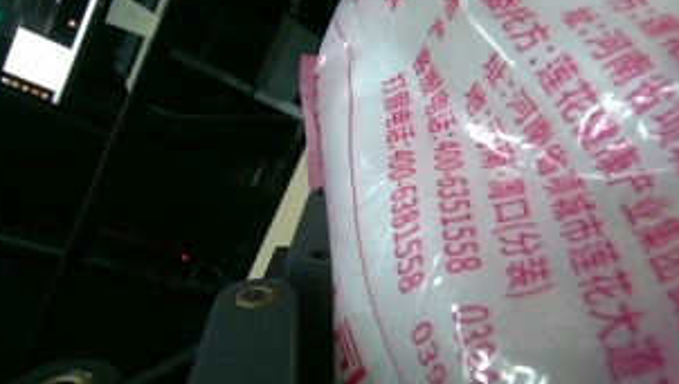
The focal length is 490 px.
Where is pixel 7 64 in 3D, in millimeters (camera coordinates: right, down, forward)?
(-994, -383, 1602)

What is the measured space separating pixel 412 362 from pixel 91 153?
1.913 metres

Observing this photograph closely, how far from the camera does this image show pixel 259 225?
6.002 feet

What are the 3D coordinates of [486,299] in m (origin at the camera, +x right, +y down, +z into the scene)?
(0.019, 0.014, 0.062)

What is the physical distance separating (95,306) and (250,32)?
0.950 meters

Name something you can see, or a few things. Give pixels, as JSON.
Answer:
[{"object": "bulging film", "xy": [587, 234]}]

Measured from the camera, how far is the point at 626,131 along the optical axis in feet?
0.203

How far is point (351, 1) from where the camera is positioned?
10.7 centimetres

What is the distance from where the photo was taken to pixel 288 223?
0.465m

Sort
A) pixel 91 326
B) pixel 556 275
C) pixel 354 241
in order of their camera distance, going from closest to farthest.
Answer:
pixel 556 275
pixel 354 241
pixel 91 326

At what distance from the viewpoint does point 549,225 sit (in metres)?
0.063

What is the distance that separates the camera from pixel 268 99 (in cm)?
166.1

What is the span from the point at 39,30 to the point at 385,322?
1856 mm

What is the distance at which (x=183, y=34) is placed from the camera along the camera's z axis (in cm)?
156.7

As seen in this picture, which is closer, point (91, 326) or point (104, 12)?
point (91, 326)

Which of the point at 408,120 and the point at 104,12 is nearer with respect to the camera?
the point at 408,120

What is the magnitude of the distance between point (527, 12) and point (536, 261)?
41 mm

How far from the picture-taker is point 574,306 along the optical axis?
5.7cm
